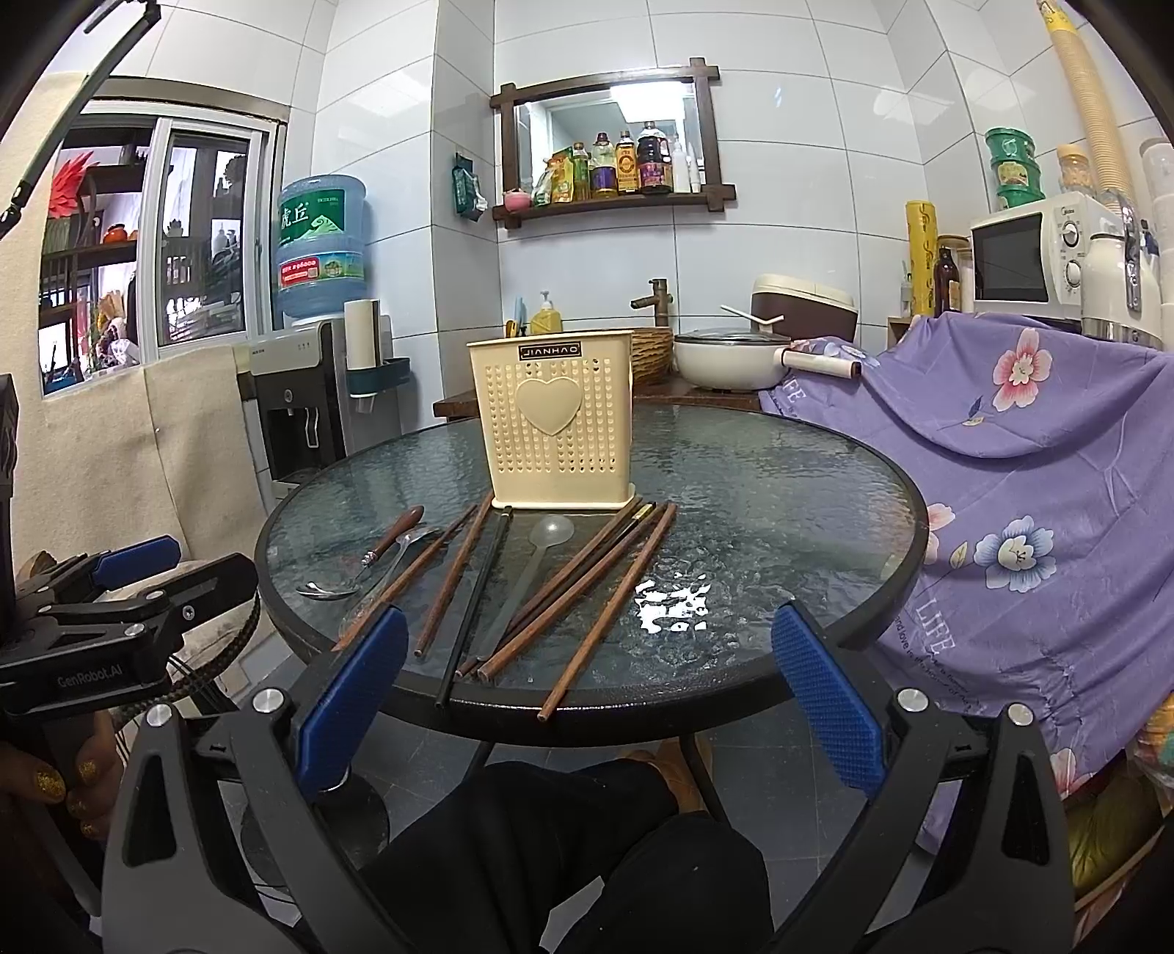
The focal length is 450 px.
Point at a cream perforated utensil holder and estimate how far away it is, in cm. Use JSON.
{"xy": [552, 395], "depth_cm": 37.8}
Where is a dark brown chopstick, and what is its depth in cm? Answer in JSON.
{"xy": [519, 643], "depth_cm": 22.9}
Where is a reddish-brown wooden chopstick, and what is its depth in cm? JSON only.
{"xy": [646, 555], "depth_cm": 31.2}
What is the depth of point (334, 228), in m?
0.895
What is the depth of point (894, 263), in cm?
107.1
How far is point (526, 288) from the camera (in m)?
1.416
